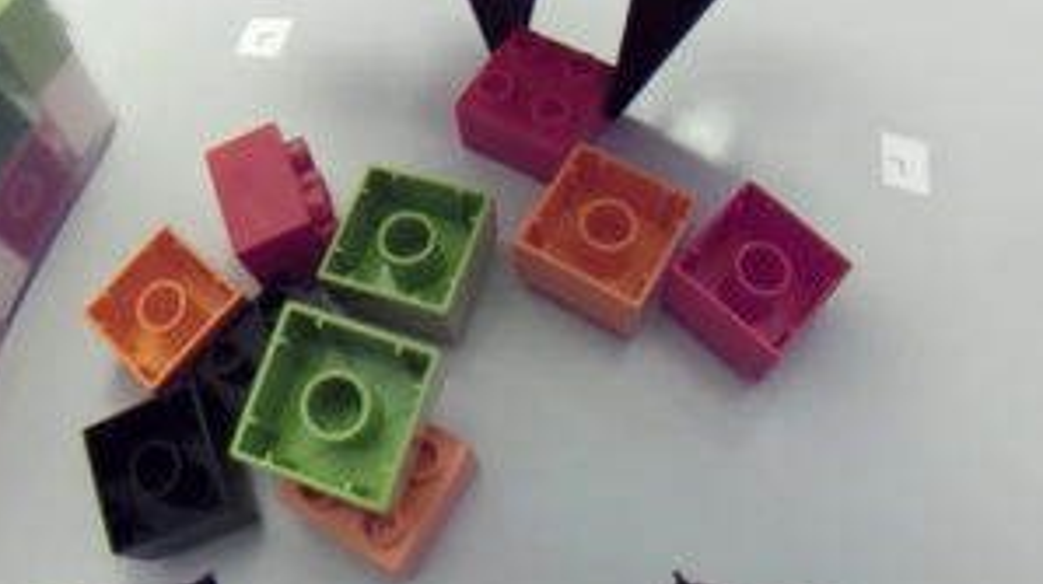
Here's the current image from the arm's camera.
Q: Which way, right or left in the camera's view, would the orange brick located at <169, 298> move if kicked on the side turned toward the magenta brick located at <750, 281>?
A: Left.
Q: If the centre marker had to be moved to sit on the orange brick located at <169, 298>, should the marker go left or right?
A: Left.
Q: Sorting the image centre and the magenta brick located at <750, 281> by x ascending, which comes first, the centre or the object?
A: The centre.
